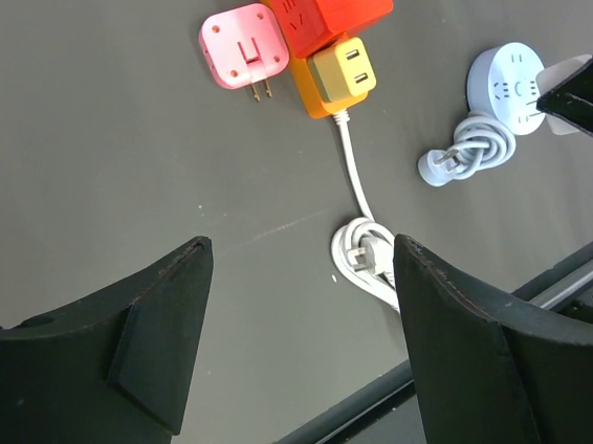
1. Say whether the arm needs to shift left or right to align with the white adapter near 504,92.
right
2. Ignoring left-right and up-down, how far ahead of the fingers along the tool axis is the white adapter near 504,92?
27.9 centimetres
